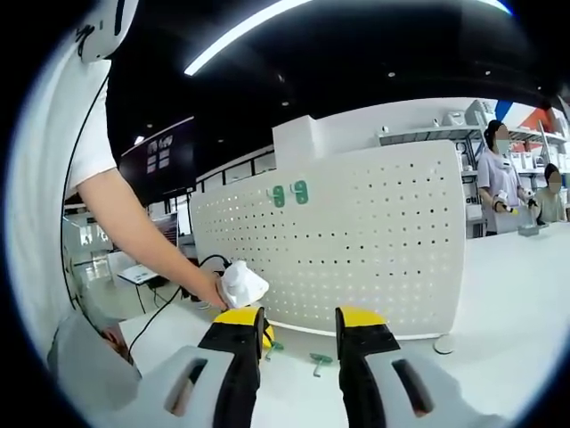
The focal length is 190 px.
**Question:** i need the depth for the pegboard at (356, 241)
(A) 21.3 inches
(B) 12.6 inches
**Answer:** (B)

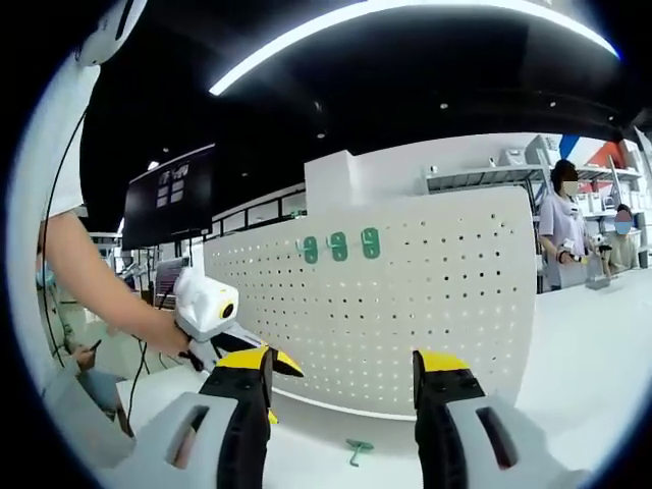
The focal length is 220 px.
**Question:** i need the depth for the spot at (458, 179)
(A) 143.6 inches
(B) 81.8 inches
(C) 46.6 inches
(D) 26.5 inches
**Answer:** (B)

